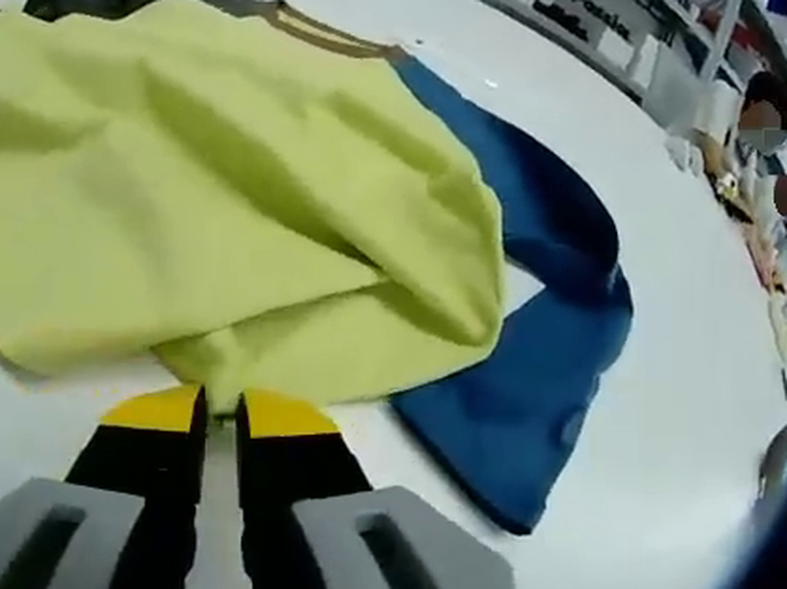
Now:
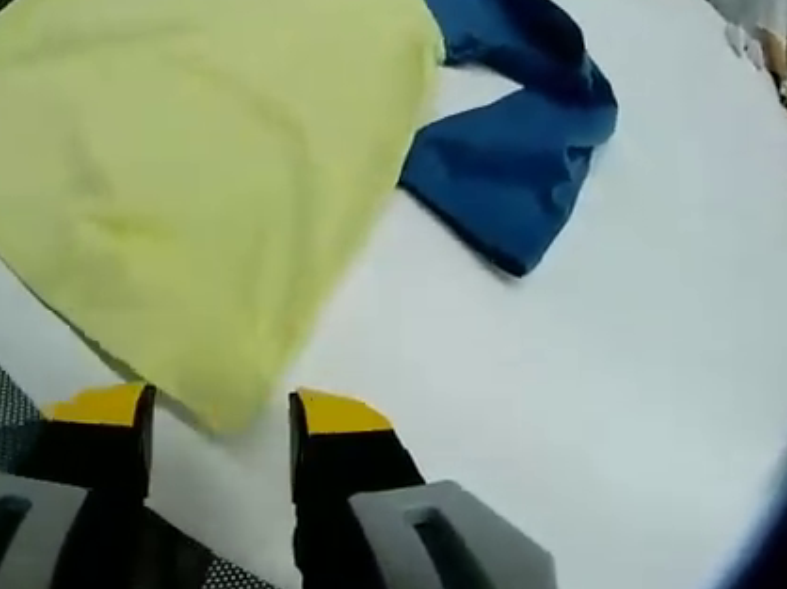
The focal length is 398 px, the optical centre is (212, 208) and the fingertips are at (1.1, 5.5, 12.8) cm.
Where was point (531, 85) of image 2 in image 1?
[554, 287]
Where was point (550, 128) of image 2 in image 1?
[570, 348]
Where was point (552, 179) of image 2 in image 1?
[566, 413]
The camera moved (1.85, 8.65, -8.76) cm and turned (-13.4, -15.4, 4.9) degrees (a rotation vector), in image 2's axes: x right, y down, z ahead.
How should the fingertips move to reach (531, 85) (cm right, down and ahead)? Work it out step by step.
Match in image 1: (554, 287)
Lens distortion: too large to triangulate
Estimated depth ≈ 17.7 cm
Right of the camera ≈ 19.6 cm
Down from the camera ≈ -7.6 cm
From the fingertips = (right, down, depth) - fingertips = (19.6, -7.6, 17.7) - (1.1, 5.5, 12.8) = (18.5, -13.1, 4.9) cm
Between the fingers? no
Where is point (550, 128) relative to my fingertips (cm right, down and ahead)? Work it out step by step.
Match in image 1: (570, 348)
Lens distortion: too large to triangulate
Estimated depth ≈ 15.3 cm
Right of the camera ≈ 18.2 cm
Down from the camera ≈ -4.3 cm
From the fingertips = (right, down, depth) - fingertips = (18.2, -4.3, 15.3) - (1.1, 5.5, 12.8) = (17.1, -9.8, 2.5) cm
Between the fingers? no
